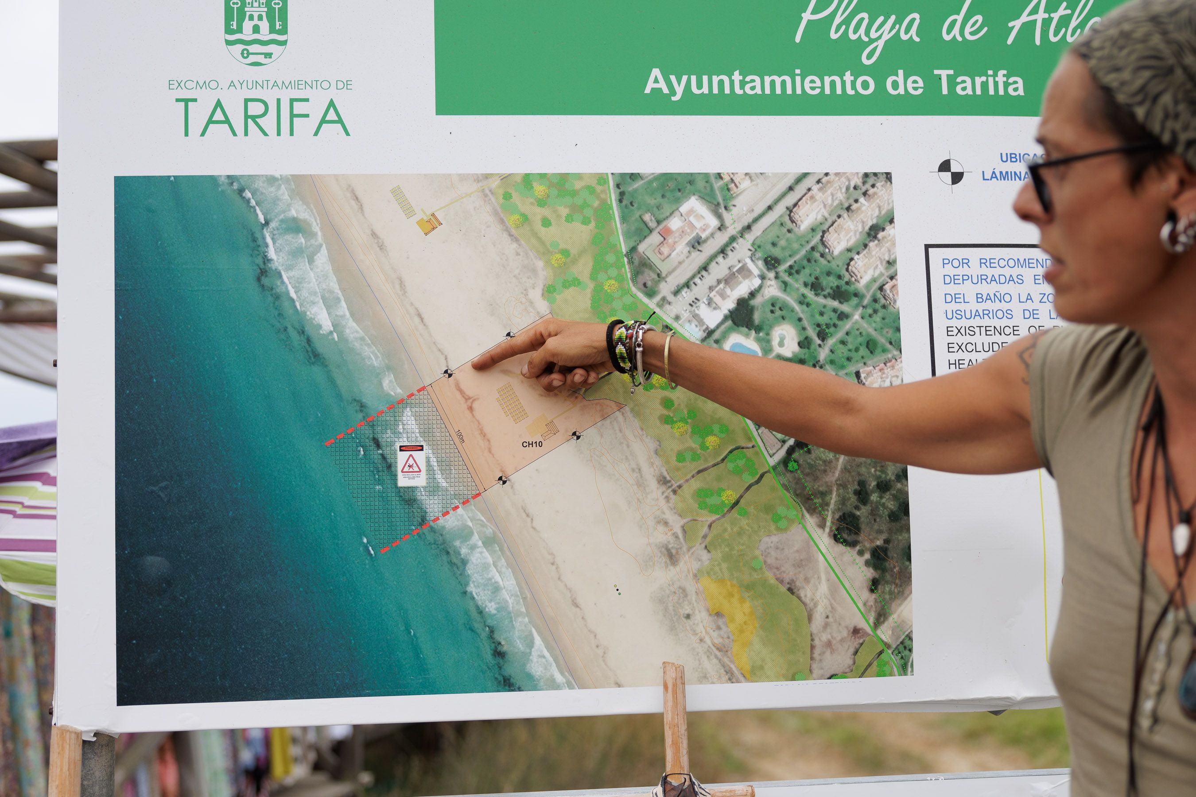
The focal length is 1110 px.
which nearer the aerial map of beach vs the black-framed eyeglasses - the black-framed eyeglasses
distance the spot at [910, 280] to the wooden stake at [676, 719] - 0.58 meters
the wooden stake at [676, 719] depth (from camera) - 1.21 meters
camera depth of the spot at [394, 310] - 1.25 meters
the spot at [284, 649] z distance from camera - 1.22 meters
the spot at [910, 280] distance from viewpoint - 1.31 meters
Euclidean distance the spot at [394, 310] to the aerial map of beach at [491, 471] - 0.21 meters
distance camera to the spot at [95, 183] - 1.22 meters
